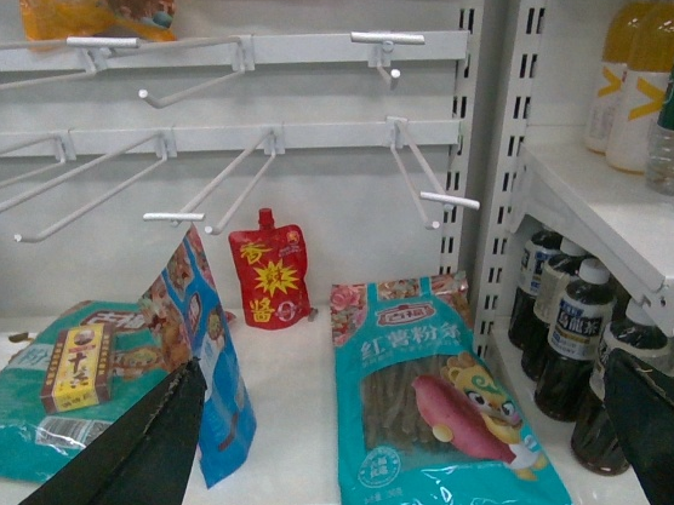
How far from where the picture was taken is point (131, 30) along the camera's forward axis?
540 mm

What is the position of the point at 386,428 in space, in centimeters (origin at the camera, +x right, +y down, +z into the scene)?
(5.0, 18.0, 48.9)

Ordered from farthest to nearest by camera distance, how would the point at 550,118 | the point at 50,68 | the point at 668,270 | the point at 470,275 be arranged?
the point at 470,275 > the point at 550,118 > the point at 50,68 > the point at 668,270

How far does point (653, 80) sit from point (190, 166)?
0.535 meters

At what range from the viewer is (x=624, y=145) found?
513mm

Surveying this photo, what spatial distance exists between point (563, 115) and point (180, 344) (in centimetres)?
54.1

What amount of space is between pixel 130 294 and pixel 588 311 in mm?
625

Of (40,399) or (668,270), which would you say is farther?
(40,399)

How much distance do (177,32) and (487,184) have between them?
44.1 cm

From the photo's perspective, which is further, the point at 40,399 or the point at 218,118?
the point at 218,118

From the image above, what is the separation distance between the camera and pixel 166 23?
522 mm

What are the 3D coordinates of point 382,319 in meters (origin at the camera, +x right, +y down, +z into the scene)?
(0.061, 0.091, 0.656)

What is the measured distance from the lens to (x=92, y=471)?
7.0 cm

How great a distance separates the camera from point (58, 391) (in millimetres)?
489

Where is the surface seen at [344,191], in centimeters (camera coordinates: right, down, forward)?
(1.1, -8.2, 67.3)

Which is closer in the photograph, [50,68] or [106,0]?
[106,0]

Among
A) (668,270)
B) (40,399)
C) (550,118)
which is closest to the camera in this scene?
(668,270)

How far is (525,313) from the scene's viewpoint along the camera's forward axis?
69.0 centimetres

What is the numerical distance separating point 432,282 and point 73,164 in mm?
513

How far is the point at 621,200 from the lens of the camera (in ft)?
1.494

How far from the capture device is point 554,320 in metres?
0.565

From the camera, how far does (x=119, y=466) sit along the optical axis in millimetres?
70

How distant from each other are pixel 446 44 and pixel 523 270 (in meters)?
0.325
